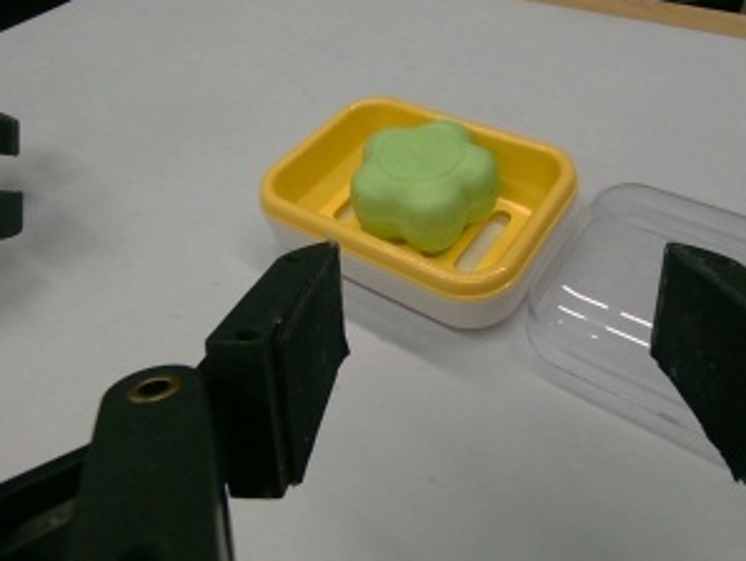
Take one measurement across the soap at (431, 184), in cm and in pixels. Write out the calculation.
Real size ≈ 6.3 cm
Opposite edges: (361, 159), (495, 208)
Size in the image = √((495 - 361)² + (208 - 159)²) = 143 px
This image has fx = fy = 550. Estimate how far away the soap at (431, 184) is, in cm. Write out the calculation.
Depth = focal length · real size / size in the image = 550 · 6.3 / 143 = 24.2 cm
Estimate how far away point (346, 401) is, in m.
0.213
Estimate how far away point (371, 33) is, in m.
0.411
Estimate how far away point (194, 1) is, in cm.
47.3
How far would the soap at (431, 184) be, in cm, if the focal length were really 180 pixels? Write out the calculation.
Depth = focal length · real size / size in the image = 180 · 6.3 / 143 = 7.9 cm
